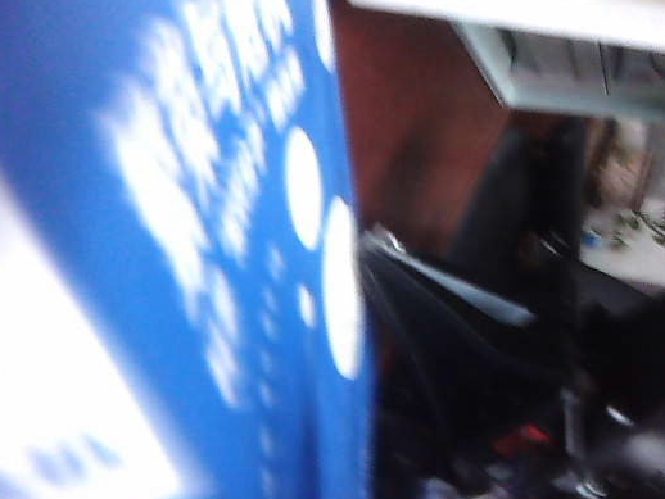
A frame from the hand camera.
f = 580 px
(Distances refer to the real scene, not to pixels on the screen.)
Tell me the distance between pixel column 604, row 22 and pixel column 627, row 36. Roughly 8 millimetres.
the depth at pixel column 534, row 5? The camera is 164 millimetres from pixel column 534, row 5.
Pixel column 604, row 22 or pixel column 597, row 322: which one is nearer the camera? Going with pixel column 604, row 22.
